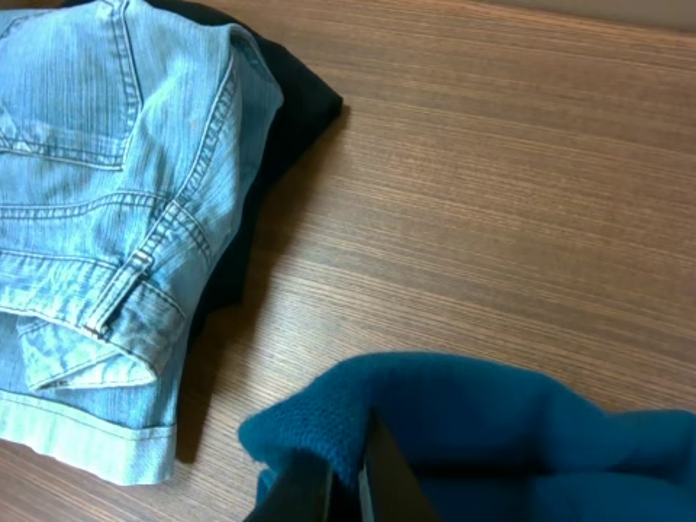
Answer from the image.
Which is further into the scene, point <631, 377> or point <445, 128>? Point <445, 128>
I need to know: is point <168, 480> over 100 mm from the camera? Reply YES or NO. YES
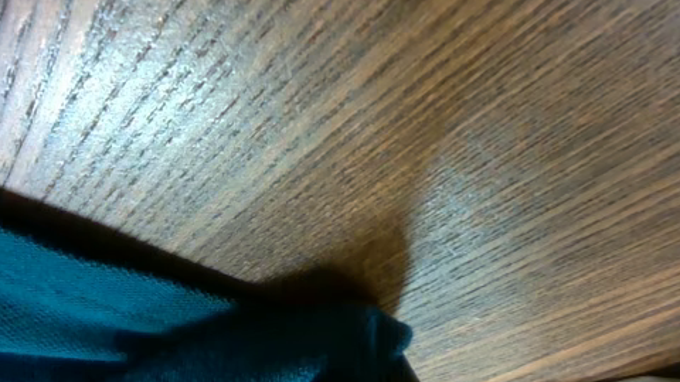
Which is further into the scene, point <54, 350> or point <652, 132>? Point <54, 350>
I need to know: is point <292, 47> over 140 mm from the camera? Reply YES or NO. NO
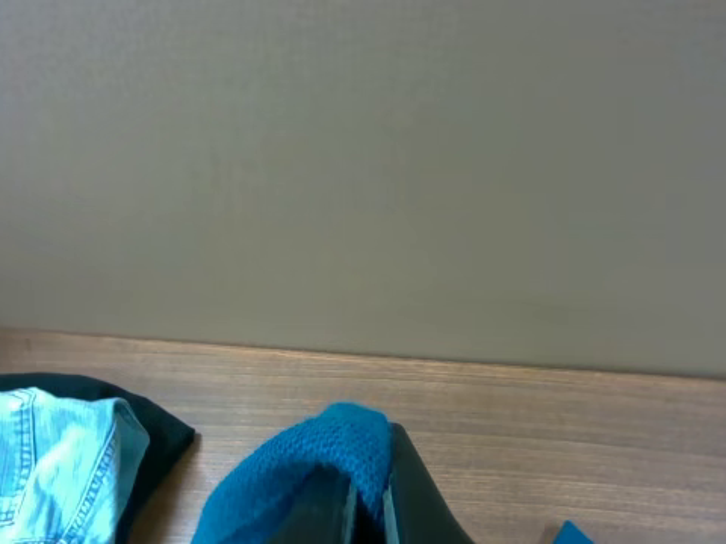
Which is further into the scene, point <682, 129> or point <534, 396>? Point <534, 396>
I need to know: is point <528, 522> over 200 mm from the camera? Reply YES or NO. YES
